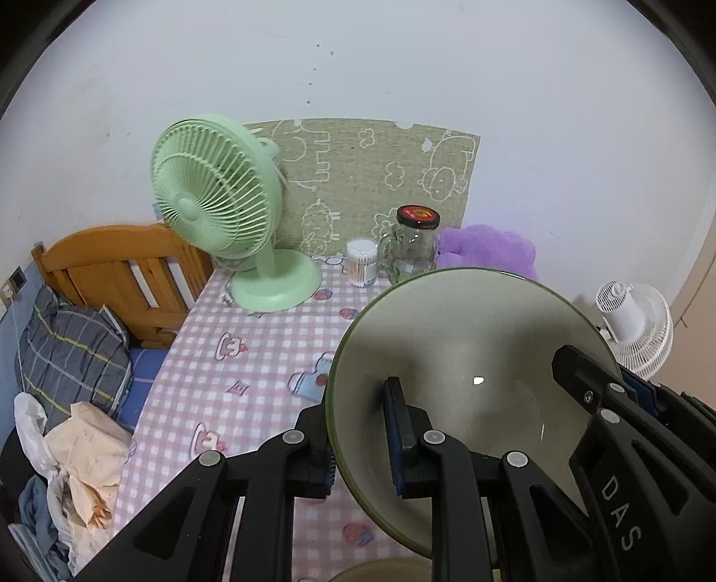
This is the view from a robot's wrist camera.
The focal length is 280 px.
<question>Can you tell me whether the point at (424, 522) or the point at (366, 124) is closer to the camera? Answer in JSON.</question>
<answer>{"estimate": "point at (424, 522)"}</answer>
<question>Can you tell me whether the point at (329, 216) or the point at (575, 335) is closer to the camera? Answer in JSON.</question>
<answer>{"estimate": "point at (575, 335)"}</answer>
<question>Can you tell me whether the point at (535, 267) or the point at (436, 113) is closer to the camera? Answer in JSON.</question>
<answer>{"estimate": "point at (436, 113)"}</answer>
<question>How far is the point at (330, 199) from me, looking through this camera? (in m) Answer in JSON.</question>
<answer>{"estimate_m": 0.487}</answer>
